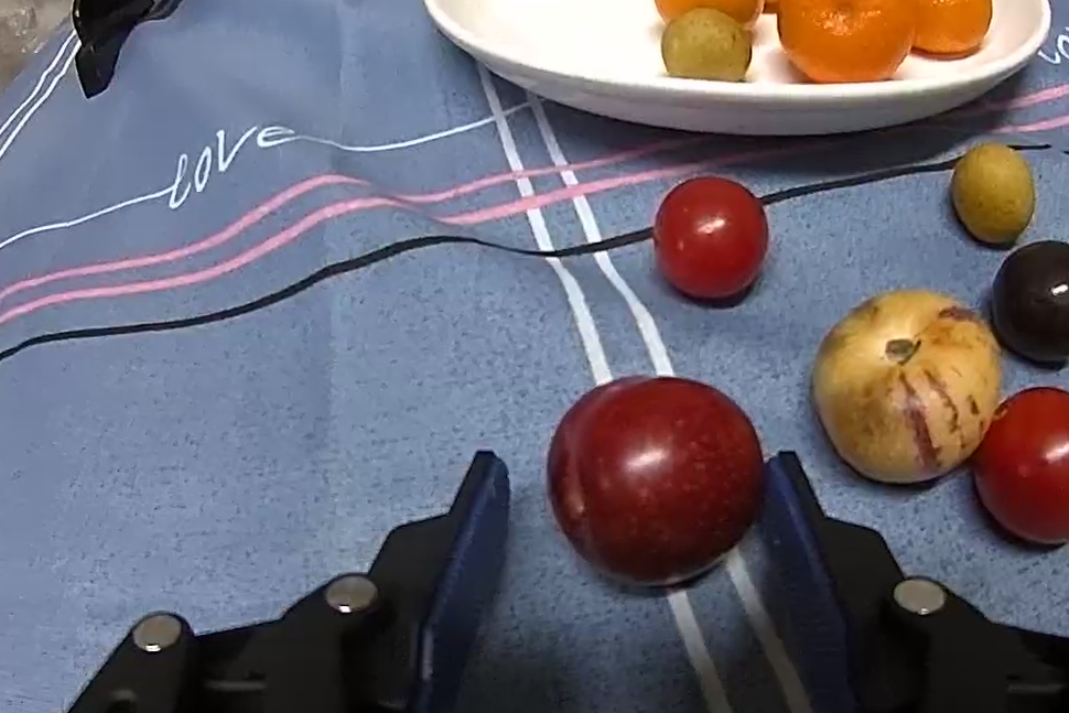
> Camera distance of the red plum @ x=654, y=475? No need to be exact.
Approximately 10 cm
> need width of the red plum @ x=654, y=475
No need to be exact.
Approximately 4 cm
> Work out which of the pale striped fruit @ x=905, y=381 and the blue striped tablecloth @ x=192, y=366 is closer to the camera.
The pale striped fruit
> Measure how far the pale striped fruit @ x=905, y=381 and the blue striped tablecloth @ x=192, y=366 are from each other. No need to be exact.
Approximately 18 cm
